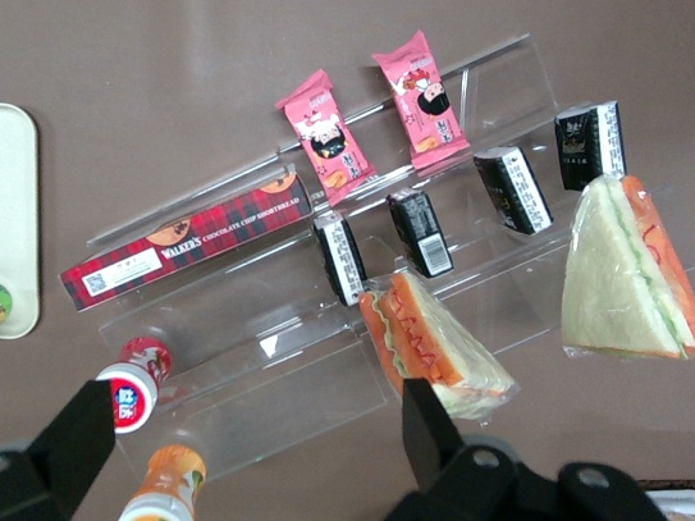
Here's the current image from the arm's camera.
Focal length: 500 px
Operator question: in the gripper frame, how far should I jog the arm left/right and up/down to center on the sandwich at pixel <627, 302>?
right 23.9 centimeters and down 3.1 centimeters
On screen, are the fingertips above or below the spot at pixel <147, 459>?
above
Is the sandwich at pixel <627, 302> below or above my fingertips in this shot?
above
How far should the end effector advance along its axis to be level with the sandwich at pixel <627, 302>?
approximately 18.1 centimeters
